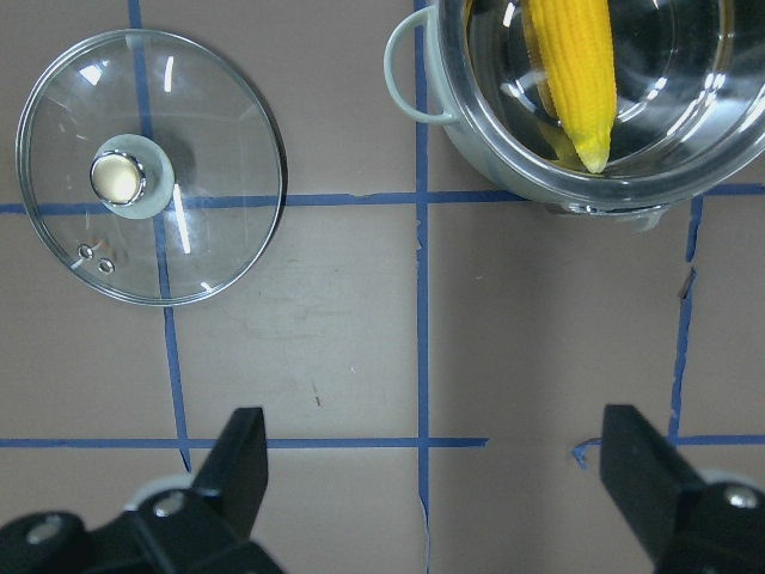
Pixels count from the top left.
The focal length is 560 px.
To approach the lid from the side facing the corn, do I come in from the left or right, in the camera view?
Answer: right
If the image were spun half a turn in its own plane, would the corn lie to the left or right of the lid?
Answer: left
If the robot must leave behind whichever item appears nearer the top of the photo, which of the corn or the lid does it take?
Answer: the lid
